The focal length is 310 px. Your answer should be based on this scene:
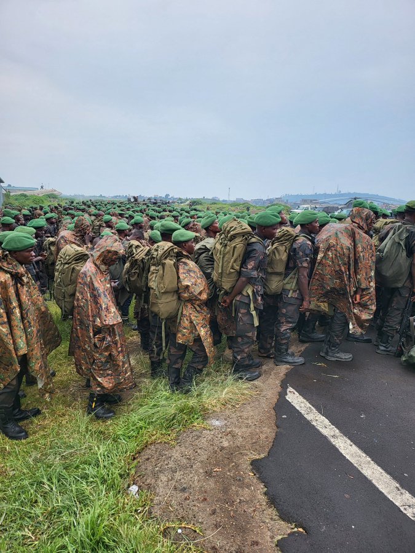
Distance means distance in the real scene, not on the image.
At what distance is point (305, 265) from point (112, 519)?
330 centimetres

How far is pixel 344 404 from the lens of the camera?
3.49 m

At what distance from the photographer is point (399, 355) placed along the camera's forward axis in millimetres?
4629

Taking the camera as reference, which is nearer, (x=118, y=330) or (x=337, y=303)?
(x=118, y=330)

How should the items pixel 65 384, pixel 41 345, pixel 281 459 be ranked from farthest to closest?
1. pixel 65 384
2. pixel 41 345
3. pixel 281 459

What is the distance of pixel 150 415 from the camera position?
335 centimetres

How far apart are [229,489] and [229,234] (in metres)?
2.52

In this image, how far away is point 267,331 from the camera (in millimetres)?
4871

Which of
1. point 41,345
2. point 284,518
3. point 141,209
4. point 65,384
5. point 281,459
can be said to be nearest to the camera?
point 284,518

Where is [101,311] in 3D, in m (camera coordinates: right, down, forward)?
(-1.11, 0.36, 3.29)

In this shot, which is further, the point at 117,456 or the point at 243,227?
the point at 243,227

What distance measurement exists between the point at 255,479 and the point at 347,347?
3109 mm

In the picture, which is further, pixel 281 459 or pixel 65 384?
pixel 65 384

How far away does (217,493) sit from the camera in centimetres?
238

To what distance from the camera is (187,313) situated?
3691mm

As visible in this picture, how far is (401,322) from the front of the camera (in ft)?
15.7

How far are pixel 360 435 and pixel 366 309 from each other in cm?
190

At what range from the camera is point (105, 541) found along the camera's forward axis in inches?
79.8

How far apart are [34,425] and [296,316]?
3.44m

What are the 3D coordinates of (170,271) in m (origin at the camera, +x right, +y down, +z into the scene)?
(-0.41, -0.06, 3.52)

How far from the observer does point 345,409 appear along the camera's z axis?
3402 mm

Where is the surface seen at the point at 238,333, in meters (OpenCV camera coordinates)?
(0.40, 0.73, 4.02)

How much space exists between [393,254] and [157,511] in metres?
4.41
